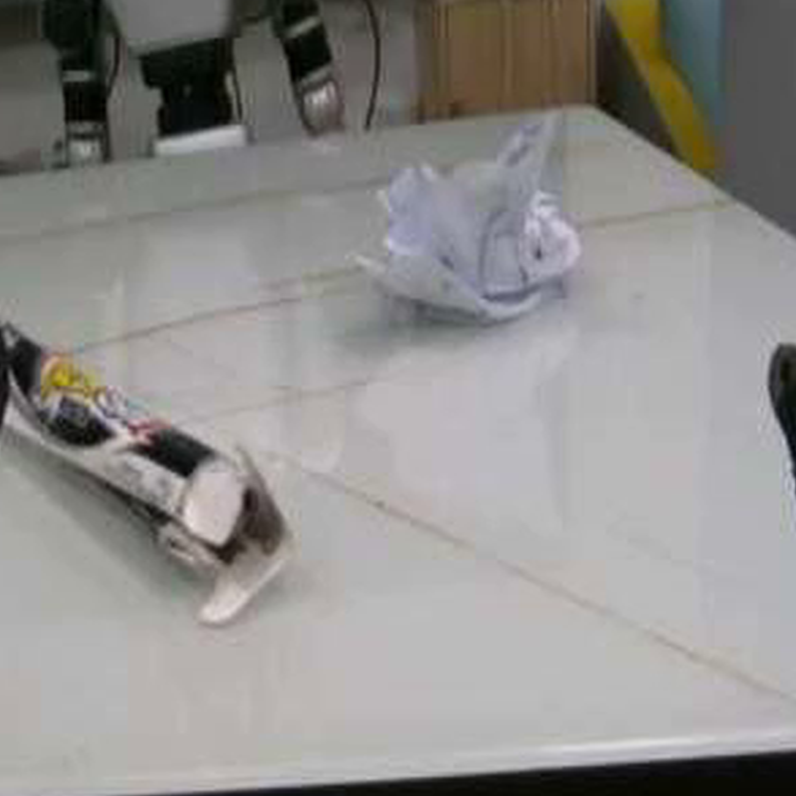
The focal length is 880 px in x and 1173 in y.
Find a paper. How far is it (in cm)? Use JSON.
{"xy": [479, 245], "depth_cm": 45.2}
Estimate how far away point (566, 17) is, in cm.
214.9
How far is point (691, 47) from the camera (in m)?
2.049
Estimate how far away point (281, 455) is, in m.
0.373
